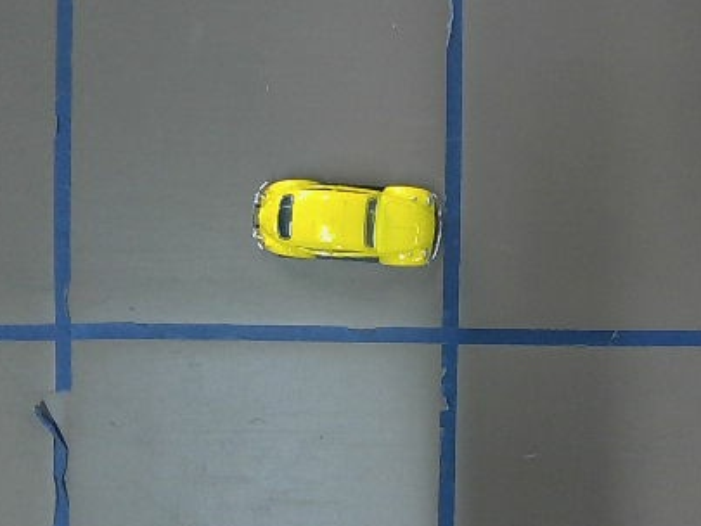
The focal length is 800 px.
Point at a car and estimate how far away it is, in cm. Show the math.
Pixel: (305, 218)
Endpoints: (253, 217), (439, 228)
Span in the image = √((439 − 253)² + (228 − 217)²) = 186 px
Real span ≈ 11.2 cm
Depth = focal length × real span / span in the image = 800 × 11.2 / 186 = 48.2 cm
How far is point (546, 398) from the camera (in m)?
0.495
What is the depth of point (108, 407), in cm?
49.8
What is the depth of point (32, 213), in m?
0.495
